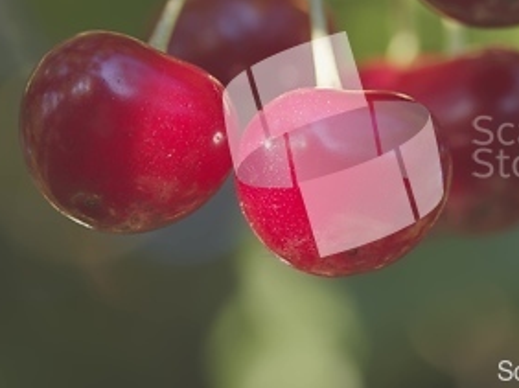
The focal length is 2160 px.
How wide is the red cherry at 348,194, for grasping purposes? Probably around 2.0 centimeters.
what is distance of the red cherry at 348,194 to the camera The depth is 19.9 centimeters.
